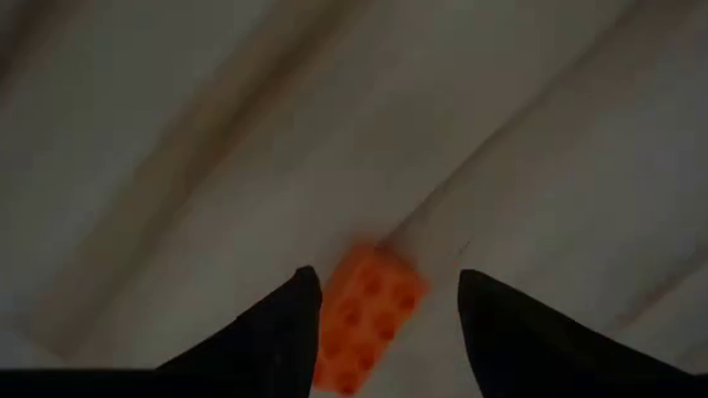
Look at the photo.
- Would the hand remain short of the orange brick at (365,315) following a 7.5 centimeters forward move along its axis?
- nope
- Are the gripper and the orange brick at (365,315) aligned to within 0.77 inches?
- nope
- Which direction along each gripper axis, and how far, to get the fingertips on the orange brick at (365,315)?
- left 0.7 centimeters, down 3.7 centimeters and forward 4.4 centimeters
